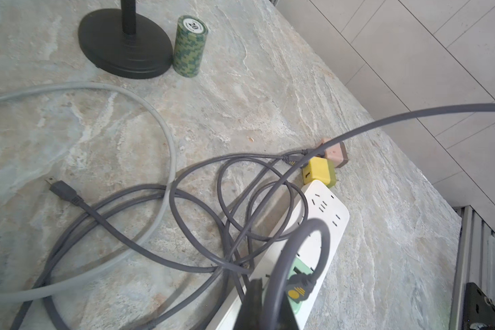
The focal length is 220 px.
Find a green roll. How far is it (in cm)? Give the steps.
Position in the image: (191, 28)
Endpoints: (175, 44), (204, 48)
Size in pixels = √((204 − 175)² + (48 − 44)²) = 29 px
Actual size ≈ 3.8 cm
Distance from the camera = focal length × actual size ÷ size in pixels = 220 × 3.8 ÷ 29 = 28.8 cm
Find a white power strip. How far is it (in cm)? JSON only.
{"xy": [327, 209], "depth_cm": 29.8}
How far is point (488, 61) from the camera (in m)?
0.428
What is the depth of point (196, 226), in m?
0.244
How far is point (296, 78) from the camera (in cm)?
46.4
